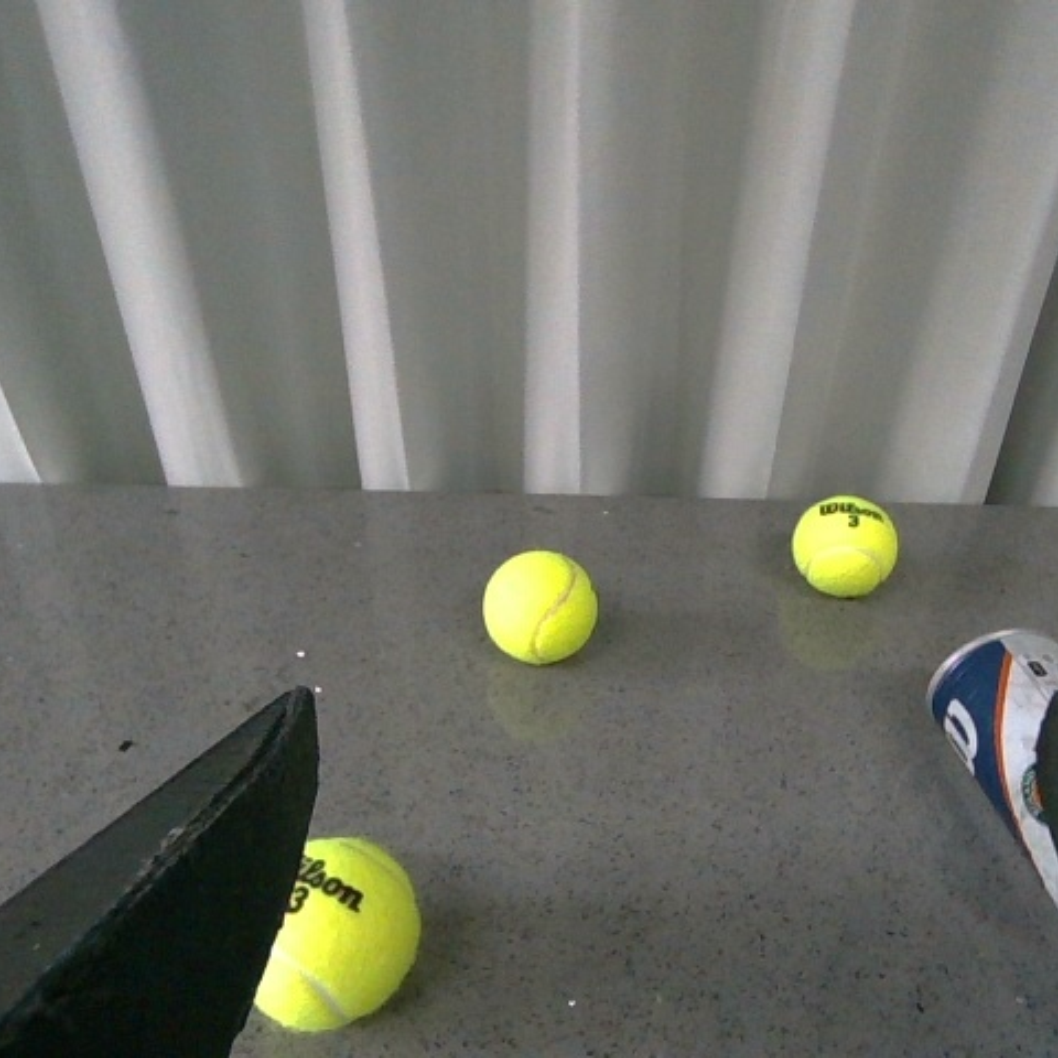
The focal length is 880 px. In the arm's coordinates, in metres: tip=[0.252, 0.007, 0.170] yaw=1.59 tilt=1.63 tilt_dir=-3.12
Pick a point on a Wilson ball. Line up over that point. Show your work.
Wilson ball: at (338, 933)
Spot straight below the gripper: below the picture
Gap right in the picture ≈ -0.092 m
Gap up in the picture ≈ 0.133 m
Picture right, in the arm's axes = (cos(yaw), sin(yaw)) = (cos(1.59), sin(1.59)) = (-0.019, 1.000)
Picture up, in the arm's axes = (-sin(yaw), cos(yaw)) = (-1.000, -0.019)
Move = gap right * picture right + gap up * picture up = -0.092 * (-0.019, 1.000) + 0.133 * (-1.000, -0.019) = (-0.131, -0.095) m
New position = tip + move = (0.252, 0.007) + (-0.131, -0.095) = (0.121, -0.088) m
Length of the move = sqrt((-0.131)^2 + (-0.095)^2) = 0.162 m
Lined up already (within 0.02 m)? 0.162 >= 0.02, so no
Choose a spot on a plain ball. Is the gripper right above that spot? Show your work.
Plain ball: at (538, 607)
Spot straight below the gripper: below the picture
Gap right in the picture ≈ -0.032 m
Gap up in the picture ≈ 0.346 m
Picture right, in the arm's axes = (cos(yaw), sin(yaw)) = (cos(1.59), sin(1.59)) = (-0.019, 1.000)
Picture up, in the arm's axes = (-sin(yaw), cos(yaw)) = (-1.000, -0.019)
Move = gap right * picture right + gap up * picture up = -0.032 * (-0.019, 1.000) + 0.346 * (-1.000, -0.019) = (-0.345, -0.039) m
New position = tip + move = (0.252, 0.007) + (-0.345, -0.039) = (-0.093, -0.032) m
Length of the move = sqrt((-0.345)^2 + (-0.039)^2) = 0.347 m
Lined up (within 0.02 m)? 0.347 >= 0.02, so no
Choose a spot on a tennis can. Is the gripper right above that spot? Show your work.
Tennis can: at (995, 710)
Spot straight below the gripper: below the picture
Gap right in the picture ≈ 0.172 m
Gap up in the picture ≈ 0.227 m
Picture right, in the arm's axes = (cos(yaw), sin(yaw)) = (cos(1.59), sin(1.59)) = (-0.019, 1.000)
Picture up, in the arm's axes = (-sin(yaw), cos(yaw)) = (-1.000, -0.019)
Move = gap right * picture right + gap up * picture up = 0.172 * (-0.019, 1.000) + 0.227 * (-1.000, -0.019) = (-0.230, 0.168) m
New position = tip + move = (0.252, 0.007) + (-0.230, 0.168) = (0.022, 0.175) m
Length of the move = sqrt((-0.230)^2 + 0.168^2) = 0.285 m
Lined up (within 0.02 m)? 0.285 >= 0.02, so no
